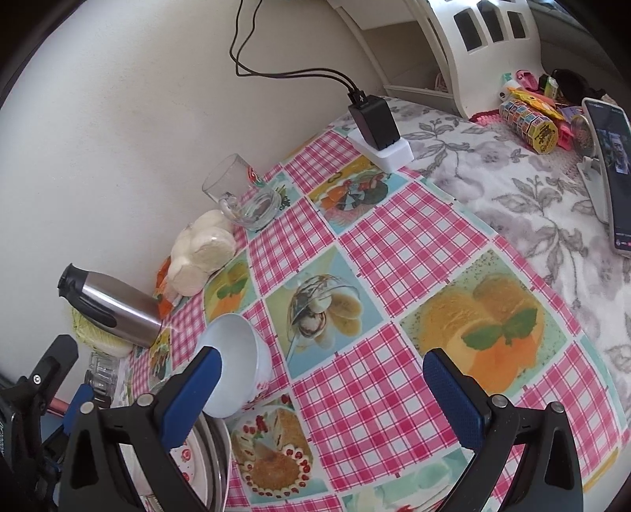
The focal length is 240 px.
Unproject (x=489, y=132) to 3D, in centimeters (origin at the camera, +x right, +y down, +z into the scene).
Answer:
(24.2, -20.8, 23.5)

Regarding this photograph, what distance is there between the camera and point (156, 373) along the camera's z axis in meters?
0.396

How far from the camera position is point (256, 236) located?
39.6cm

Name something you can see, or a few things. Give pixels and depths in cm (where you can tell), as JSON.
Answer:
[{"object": "phone", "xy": [613, 173]}, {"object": "white block", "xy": [390, 157], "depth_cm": 27.8}]

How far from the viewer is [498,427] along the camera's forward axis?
4.8 cm

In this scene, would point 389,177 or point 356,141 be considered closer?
point 389,177

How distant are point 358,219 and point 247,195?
0.176 metres

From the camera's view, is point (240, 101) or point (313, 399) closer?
point (313, 399)

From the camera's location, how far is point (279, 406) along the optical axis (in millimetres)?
232

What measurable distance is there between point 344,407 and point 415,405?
0.214 feet

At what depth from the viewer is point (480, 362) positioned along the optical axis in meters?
0.154

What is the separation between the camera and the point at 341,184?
337 mm

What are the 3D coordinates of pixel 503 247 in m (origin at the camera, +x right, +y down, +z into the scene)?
(0.172, -0.028, 0.179)

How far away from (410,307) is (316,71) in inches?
20.75

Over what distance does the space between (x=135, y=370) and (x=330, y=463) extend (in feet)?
1.925

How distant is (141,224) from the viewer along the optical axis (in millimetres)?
474

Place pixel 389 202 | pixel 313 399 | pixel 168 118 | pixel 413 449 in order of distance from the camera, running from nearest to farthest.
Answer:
1. pixel 413 449
2. pixel 313 399
3. pixel 389 202
4. pixel 168 118

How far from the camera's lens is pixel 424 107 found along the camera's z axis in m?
0.328
